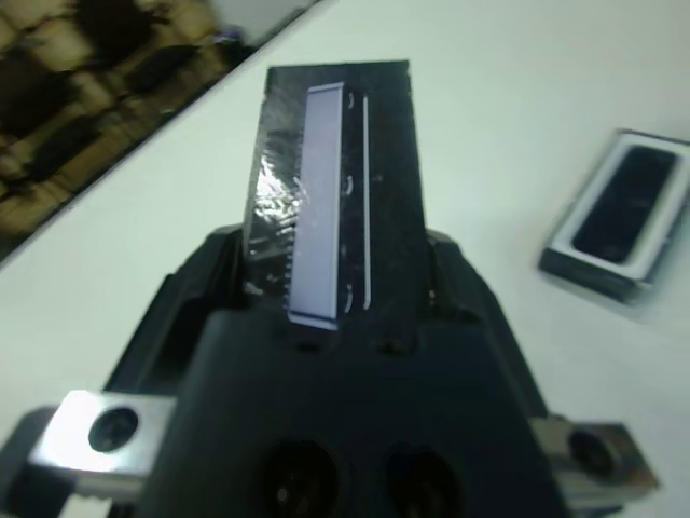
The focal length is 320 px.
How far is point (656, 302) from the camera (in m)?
0.160
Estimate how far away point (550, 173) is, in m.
0.223
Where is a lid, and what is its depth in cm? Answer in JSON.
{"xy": [335, 205], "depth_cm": 9.5}
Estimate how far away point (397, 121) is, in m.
0.105
